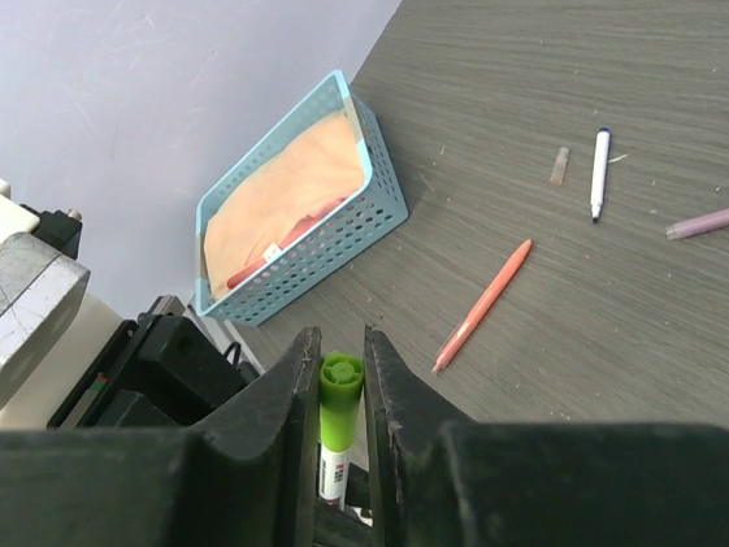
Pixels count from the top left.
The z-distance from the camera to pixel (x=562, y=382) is 39.2 centimetres.
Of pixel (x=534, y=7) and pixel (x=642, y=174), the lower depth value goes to pixel (x=642, y=174).
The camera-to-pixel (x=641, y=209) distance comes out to 40.0 centimetres.
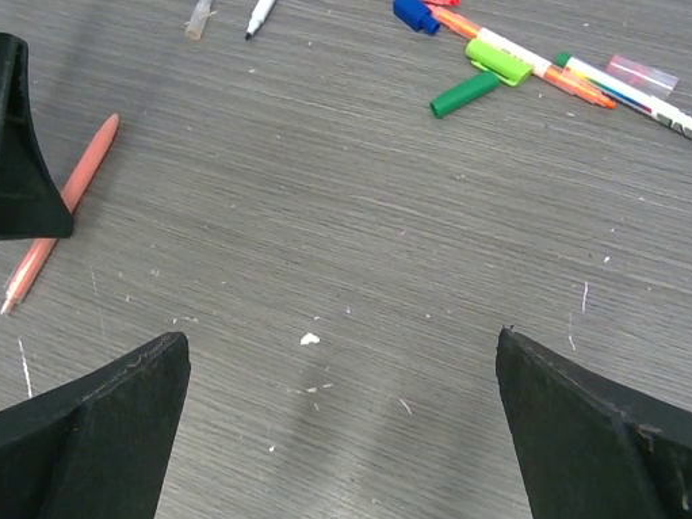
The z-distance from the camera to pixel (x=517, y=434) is 12.9 centimetres.
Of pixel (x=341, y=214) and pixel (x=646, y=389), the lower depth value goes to pixel (x=646, y=389).
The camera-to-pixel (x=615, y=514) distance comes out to 8.2 centimetres.
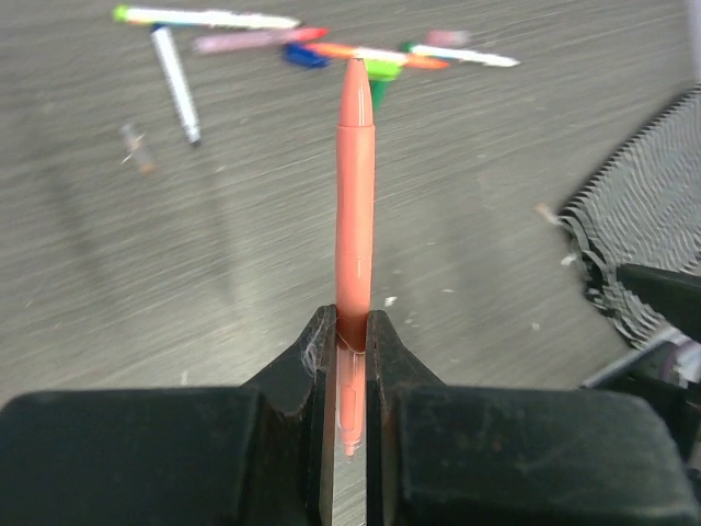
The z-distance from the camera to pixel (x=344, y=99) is 11.3 centimetres.
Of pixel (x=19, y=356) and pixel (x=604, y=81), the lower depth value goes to pixel (x=19, y=356).
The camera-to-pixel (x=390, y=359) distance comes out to 9.6 centimetres.
